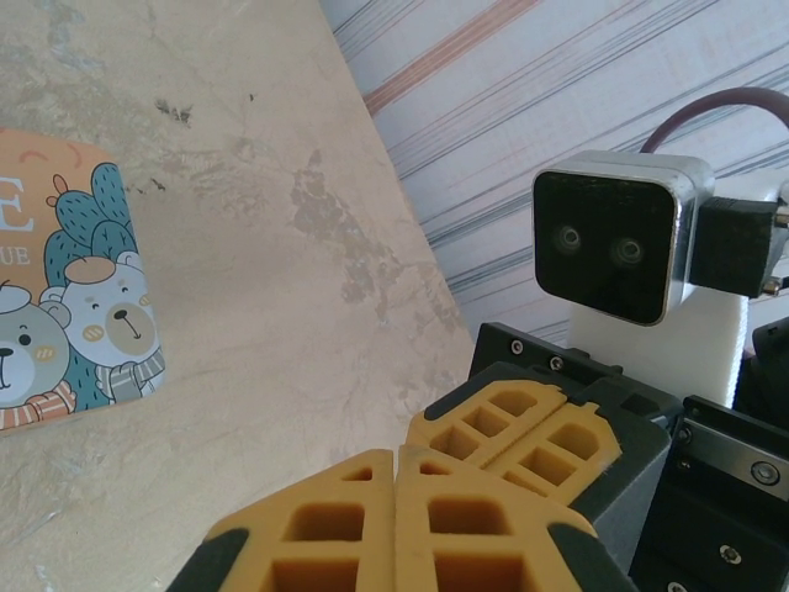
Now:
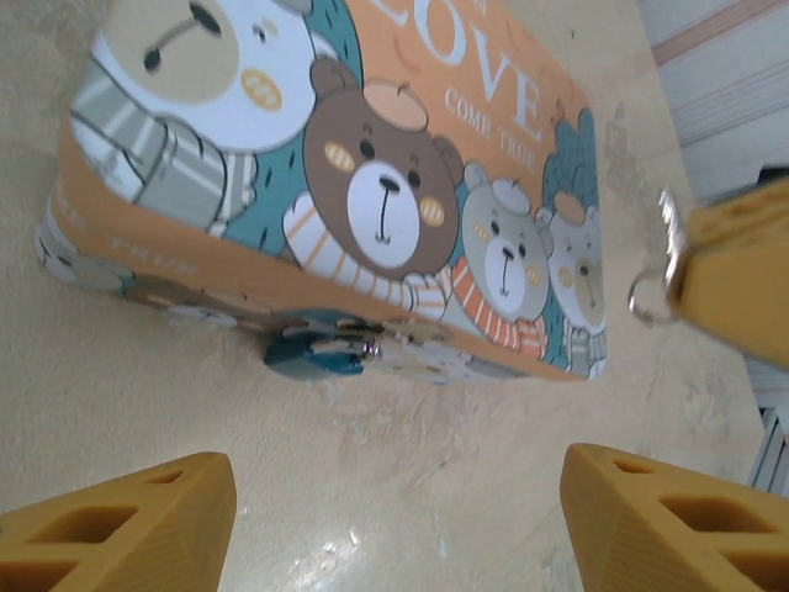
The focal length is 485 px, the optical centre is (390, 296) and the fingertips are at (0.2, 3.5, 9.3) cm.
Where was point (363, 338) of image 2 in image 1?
out of view
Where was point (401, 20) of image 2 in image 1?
out of view
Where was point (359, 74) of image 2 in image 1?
out of view
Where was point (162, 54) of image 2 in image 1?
out of view
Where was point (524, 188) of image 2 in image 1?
[17, 283]
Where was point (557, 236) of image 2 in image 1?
[75, 303]
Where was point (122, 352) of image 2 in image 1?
out of view
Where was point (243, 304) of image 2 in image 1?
out of view
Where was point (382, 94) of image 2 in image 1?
out of view
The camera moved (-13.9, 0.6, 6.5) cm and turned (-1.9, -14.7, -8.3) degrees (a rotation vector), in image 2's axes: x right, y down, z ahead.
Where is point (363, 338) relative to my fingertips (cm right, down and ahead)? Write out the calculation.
Match in image 1: out of view, so can't triangulate
Depth ≈ 14.1 cm
Right of the camera = (x - centre x) * depth / focal length = (363 - 390) * 14.1 / 485 = -0.8 cm
Down from the camera = (y - centre y) * depth / focal length = (338 - 296) * 14.1 / 485 = 1.2 cm
From the fingertips = (right, down, depth) - fingertips = (-0.8, 1.2, 14.1) - (0.2, 3.5, 9.3) = (-1.0, -2.3, 4.8) cm
Would the fingertips close on that exact spot? no
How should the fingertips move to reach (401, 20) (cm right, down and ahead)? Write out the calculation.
Match in image 1: out of view, so can't triangulate
Depth ≈ 13.5 cm
Right of the camera = (x - centre x) * depth / focal length = (401 - 390) * 13.5 / 485 = 0.3 cm
Down from the camera = (y - centre y) * depth / focal length = (20 - 296) * 13.5 / 485 = -7.7 cm
From the fingertips = (right, down, depth) - fingertips = (0.3, -7.7, 13.5) - (0.2, 3.5, 9.3) = (0.1, -11.2, 4.2) cm
Would the fingertips close on that exact spot? no
